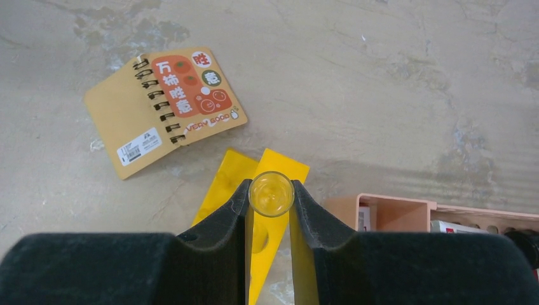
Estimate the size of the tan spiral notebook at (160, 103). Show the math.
Real size ≈ 14.5 cm
Edge pixels: (98, 132), (223, 75)
Apparent size = sqrt((223 - 98)^2 + (132 - 75)^2) = 137 px
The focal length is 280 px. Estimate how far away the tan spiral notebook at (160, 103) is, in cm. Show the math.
Distance from the camera = focal length * real size / apparent size = 280 * 14.5 / 137 = 29.6 cm
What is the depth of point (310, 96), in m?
0.328
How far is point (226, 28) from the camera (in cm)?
33.1
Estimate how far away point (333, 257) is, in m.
0.046
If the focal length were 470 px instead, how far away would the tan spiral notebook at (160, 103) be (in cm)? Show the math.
Distance from the camera = focal length * real size / apparent size = 470 * 14.5 / 137 = 49.7 cm
